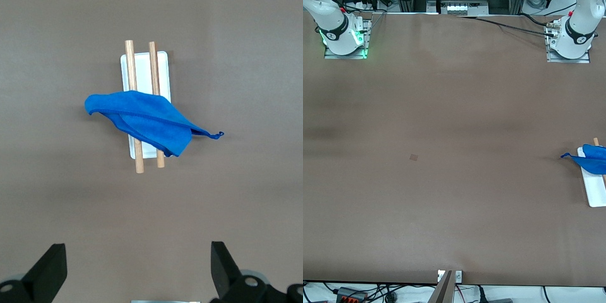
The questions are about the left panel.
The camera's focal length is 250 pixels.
**Question:** The towel seen at (x=148, y=119) - up or down from the tool axis in the wrist image? Format: JSON
**Answer:** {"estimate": "up"}

**Question:** How far to go forward till I'm level with the towel seen at (x=148, y=119)? (Unit: mm) Format: JSON
**Answer:** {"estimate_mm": 275}

